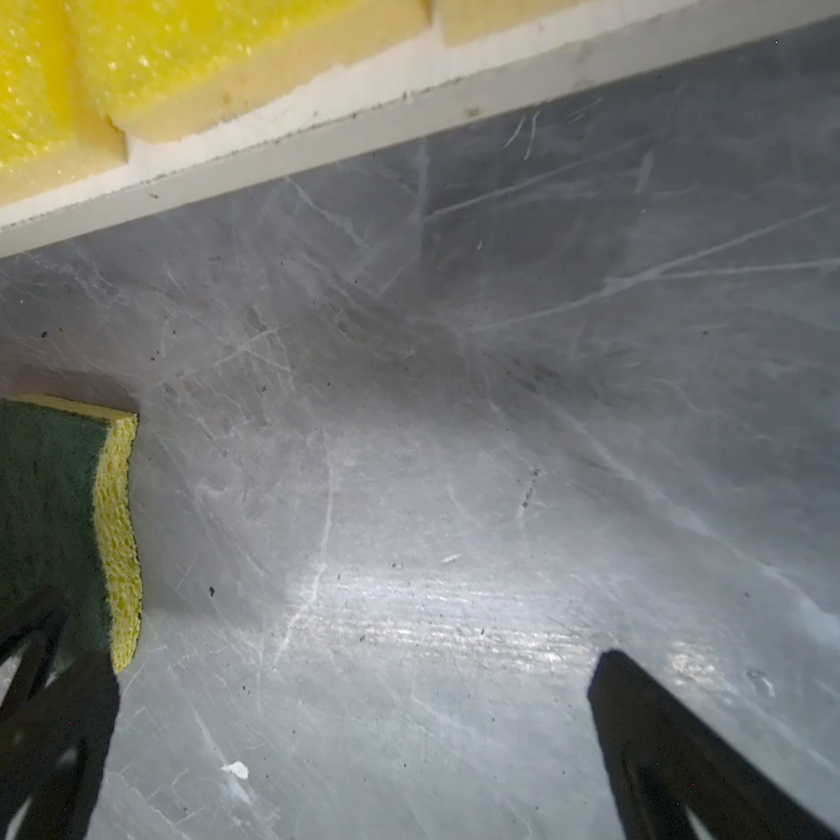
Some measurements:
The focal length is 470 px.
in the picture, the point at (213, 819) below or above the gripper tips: Below.
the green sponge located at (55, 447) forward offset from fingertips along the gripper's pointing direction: 4.2 inches.
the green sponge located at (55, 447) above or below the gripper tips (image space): Above.
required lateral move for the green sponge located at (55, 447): Left.
